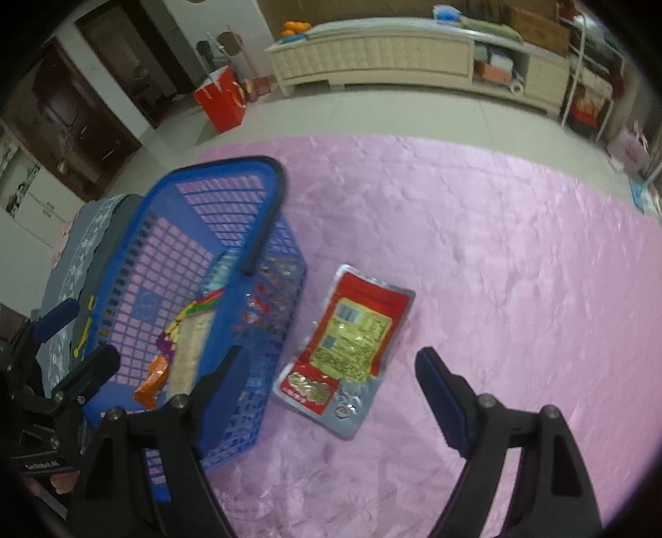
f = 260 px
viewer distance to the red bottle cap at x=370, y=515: can't see any red bottle cap
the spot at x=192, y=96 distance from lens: 81 in
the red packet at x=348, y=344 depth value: 9 in
